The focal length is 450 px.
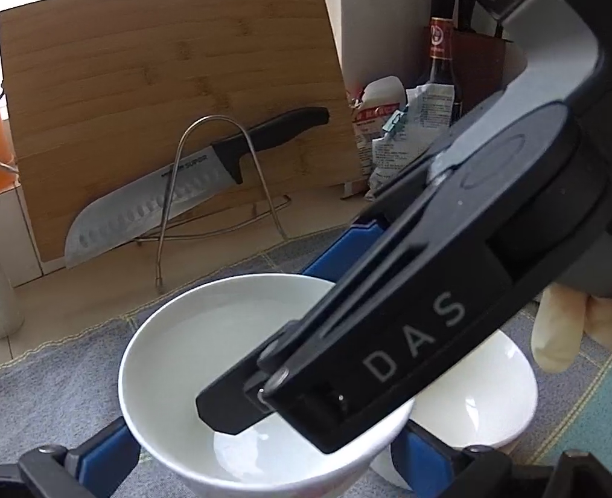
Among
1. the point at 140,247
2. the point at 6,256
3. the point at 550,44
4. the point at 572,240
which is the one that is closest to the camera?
the point at 572,240

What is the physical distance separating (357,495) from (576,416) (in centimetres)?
18.7

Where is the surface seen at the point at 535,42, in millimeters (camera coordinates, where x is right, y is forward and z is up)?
(71, 115, 66)

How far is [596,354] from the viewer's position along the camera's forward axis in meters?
0.342

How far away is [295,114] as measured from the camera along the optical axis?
44.8cm

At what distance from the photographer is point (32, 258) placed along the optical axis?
42.4 cm

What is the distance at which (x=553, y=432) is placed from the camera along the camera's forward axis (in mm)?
273

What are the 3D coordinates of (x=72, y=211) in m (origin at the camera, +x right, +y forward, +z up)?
(-0.208, 0.367, 0.040)

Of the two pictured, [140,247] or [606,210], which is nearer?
[606,210]

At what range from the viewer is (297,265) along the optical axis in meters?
0.453

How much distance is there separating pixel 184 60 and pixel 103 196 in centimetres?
15.7

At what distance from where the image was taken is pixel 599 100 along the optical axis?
7.2 cm

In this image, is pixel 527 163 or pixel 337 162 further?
pixel 337 162

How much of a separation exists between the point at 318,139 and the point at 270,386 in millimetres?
430

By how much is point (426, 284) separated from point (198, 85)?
0.404 m

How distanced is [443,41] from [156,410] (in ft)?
1.904

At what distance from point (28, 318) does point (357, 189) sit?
429 millimetres

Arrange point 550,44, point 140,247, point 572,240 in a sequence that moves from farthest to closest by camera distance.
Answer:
point 140,247, point 550,44, point 572,240

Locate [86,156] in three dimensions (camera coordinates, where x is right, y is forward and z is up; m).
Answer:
(-0.196, 0.370, 0.090)

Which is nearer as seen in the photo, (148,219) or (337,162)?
(148,219)

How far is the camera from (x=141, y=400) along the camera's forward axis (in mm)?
143

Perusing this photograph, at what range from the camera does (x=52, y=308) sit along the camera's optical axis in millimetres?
388

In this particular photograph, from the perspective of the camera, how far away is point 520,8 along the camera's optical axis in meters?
0.106
